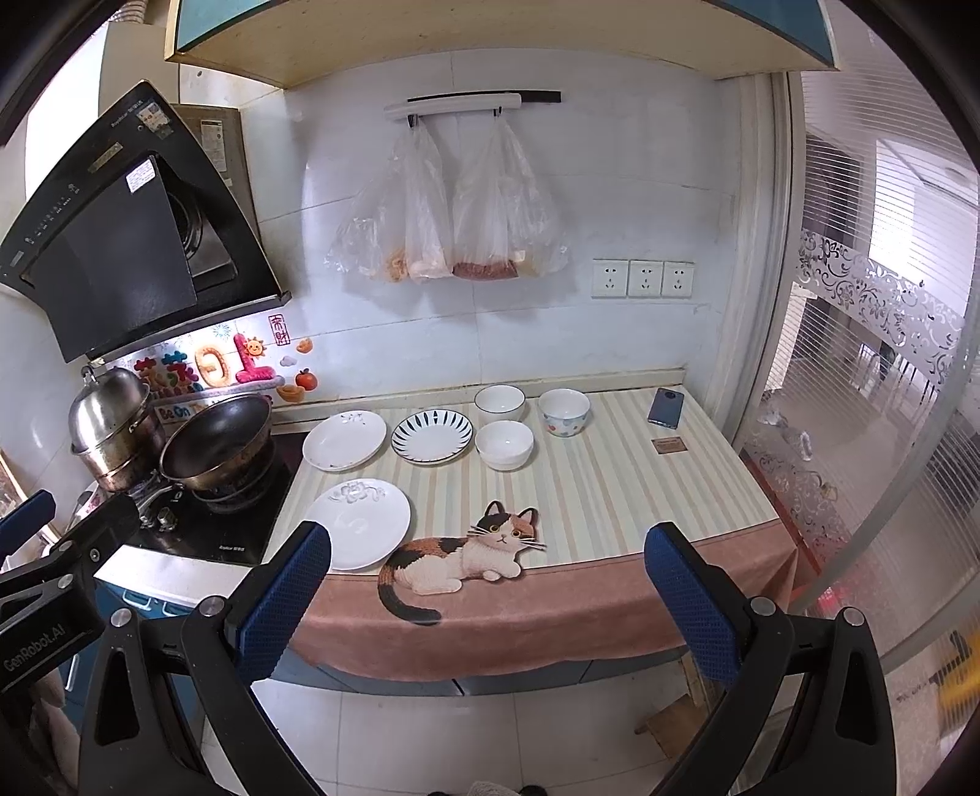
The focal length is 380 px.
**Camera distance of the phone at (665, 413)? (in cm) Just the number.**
86.3

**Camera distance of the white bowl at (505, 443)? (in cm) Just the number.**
78.6

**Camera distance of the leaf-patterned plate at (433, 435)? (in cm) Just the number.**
86.5

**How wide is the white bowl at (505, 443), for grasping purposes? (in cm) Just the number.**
11.9

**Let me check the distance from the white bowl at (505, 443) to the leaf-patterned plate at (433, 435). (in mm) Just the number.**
180

